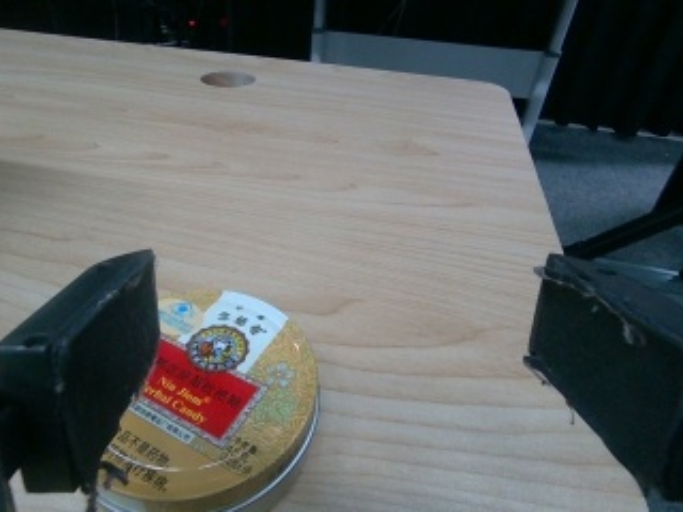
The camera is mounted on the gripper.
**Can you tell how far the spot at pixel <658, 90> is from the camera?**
about 1.615m

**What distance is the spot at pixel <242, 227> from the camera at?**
about 0.227m

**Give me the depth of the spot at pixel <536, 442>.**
about 0.150m

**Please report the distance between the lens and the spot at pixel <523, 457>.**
about 0.145m

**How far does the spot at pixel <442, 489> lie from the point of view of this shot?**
about 0.134m

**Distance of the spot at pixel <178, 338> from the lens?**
about 0.137m

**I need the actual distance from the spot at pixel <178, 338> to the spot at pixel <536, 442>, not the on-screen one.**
about 0.115m

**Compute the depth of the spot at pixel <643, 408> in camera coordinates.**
about 0.072m

